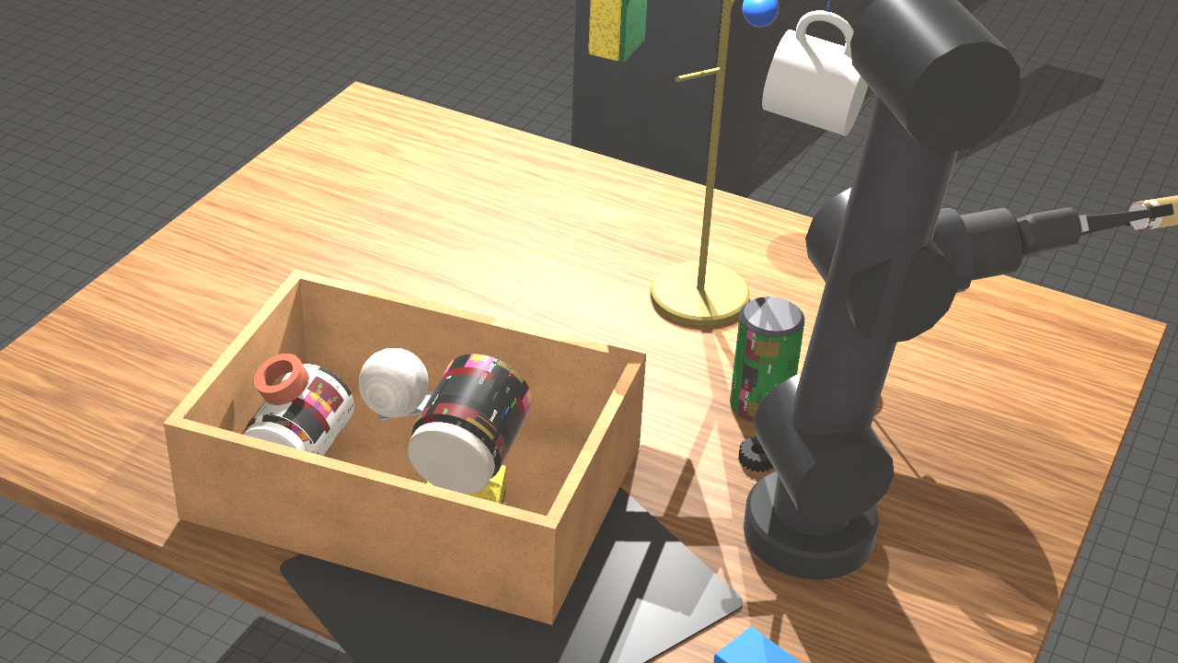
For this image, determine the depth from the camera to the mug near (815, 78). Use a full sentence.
The distance between the lens and the mug near (815, 78) is 1.65 m.
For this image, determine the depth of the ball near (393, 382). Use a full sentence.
The distance between the lens and the ball near (393, 382) is 1.57 m.
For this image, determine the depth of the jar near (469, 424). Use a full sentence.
The distance between the lens and the jar near (469, 424) is 1.49 m.
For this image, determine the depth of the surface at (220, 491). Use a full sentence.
The distance between the lens and the surface at (220, 491) is 1.54 m.
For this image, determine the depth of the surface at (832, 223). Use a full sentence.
The distance between the lens and the surface at (832, 223) is 1.44 m.
